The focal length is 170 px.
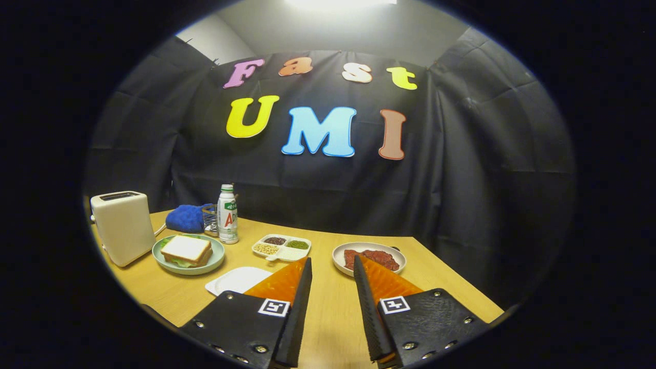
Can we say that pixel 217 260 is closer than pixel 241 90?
Yes

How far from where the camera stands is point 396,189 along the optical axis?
0.830m

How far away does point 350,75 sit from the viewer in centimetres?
83.4

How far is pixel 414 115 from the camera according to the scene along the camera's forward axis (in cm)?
81.9

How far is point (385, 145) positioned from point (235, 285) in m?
0.882

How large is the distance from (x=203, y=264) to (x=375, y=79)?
1.256m

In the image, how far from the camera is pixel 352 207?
0.830m

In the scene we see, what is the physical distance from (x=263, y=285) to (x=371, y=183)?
0.791 metres

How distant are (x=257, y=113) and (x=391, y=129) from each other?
29.59 inches

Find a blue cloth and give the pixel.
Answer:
[186, 218]

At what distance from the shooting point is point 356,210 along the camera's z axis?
0.831 m

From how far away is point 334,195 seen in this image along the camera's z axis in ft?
2.710

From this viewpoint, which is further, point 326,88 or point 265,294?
point 326,88

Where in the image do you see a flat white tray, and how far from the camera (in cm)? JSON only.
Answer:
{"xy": [238, 280], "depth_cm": 24.7}

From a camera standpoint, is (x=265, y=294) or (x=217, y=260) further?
(x=217, y=260)

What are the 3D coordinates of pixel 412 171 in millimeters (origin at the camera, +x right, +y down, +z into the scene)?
(454, -87, 826)

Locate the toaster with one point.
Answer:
(122, 227)

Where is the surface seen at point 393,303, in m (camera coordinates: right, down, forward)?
(0.032, 0.067, 0.058)

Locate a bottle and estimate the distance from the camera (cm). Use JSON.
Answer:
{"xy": [227, 214], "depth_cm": 43.1}

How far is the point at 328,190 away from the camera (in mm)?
823

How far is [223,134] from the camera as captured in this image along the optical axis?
827 millimetres

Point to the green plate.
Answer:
(193, 270)
